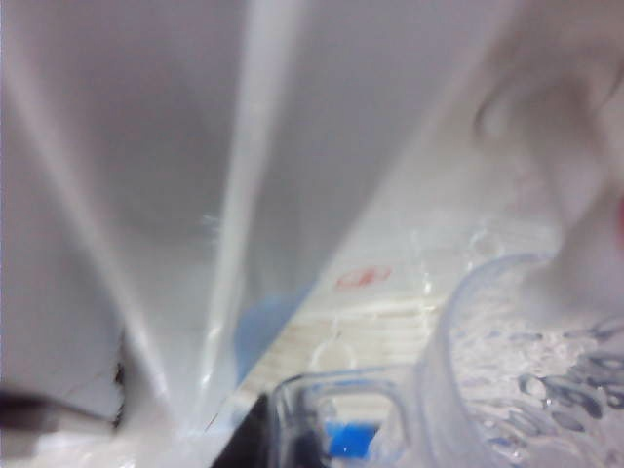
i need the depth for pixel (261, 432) 8.3 cm.
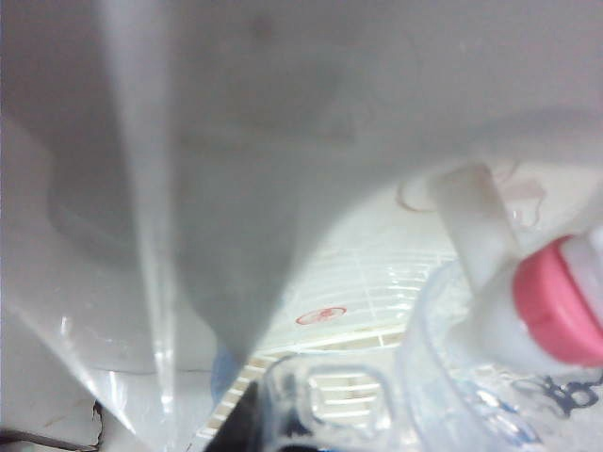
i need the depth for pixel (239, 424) 8.2 cm.
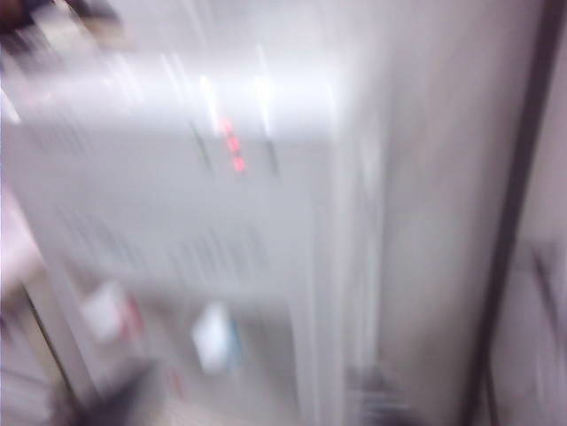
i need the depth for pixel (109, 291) 37.0 cm.
